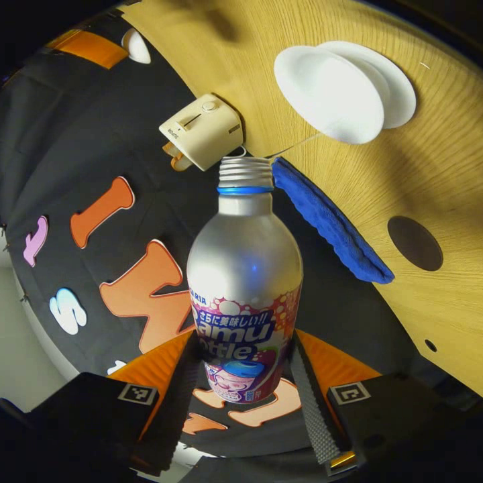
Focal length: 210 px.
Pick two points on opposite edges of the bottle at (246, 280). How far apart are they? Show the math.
True size ≈ 5.3 cm
Endpoints: (188, 280), (301, 280)
Size in the image = 301 - 188 = 113 px
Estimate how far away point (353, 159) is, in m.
0.211
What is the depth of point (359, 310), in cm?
44.6
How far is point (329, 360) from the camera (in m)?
0.090
